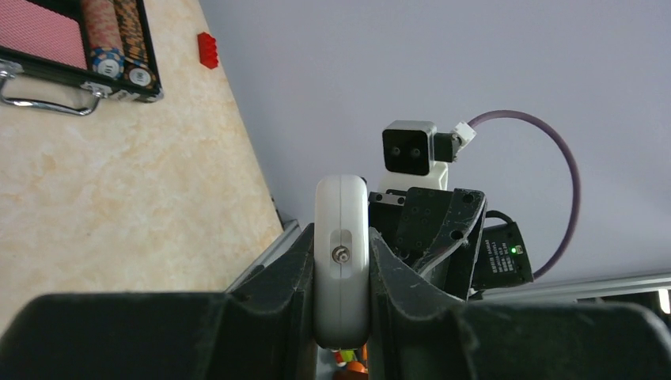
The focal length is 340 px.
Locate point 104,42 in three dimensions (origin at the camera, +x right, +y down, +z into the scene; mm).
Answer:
(-304, -189, 433)

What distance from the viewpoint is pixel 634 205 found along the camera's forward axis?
0.686 m

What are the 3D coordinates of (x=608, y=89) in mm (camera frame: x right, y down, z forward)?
(504, -190, 637)

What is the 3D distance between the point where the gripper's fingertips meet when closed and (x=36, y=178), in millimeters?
396

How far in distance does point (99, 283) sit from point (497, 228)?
447 millimetres

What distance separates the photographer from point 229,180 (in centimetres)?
68.1

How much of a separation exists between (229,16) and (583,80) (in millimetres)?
750

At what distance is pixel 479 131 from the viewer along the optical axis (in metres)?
0.716

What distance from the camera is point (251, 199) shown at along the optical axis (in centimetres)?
73.7

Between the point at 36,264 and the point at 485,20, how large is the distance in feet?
2.554

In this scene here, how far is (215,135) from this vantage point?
67.2cm

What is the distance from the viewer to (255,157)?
0.797 meters

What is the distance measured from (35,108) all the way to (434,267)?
0.455m

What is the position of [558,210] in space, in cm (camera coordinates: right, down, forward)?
(46.4, 4.3, 72.5)

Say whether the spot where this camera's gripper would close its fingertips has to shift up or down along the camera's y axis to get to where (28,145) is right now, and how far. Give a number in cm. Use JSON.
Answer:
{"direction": "up", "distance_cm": 6.8}

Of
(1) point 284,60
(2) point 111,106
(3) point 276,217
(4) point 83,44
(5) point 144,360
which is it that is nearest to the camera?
(5) point 144,360

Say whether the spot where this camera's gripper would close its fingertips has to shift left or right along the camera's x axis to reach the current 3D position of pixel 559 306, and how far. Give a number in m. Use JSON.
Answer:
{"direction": "right", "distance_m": 0.023}

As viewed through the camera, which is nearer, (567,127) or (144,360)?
(144,360)

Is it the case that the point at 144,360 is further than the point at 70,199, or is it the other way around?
the point at 70,199

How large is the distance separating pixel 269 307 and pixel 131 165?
1.653ft

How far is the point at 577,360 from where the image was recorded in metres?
0.031

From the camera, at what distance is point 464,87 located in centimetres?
69.7

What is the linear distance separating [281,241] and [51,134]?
1.636 feet

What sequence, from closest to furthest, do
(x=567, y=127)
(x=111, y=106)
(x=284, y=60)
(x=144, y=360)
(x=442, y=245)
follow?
(x=144, y=360), (x=442, y=245), (x=111, y=106), (x=567, y=127), (x=284, y=60)

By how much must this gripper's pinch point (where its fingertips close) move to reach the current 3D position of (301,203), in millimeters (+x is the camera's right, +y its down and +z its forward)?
(-99, 16, 719)

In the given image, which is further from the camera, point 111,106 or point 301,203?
point 301,203

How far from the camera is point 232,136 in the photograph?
726 millimetres
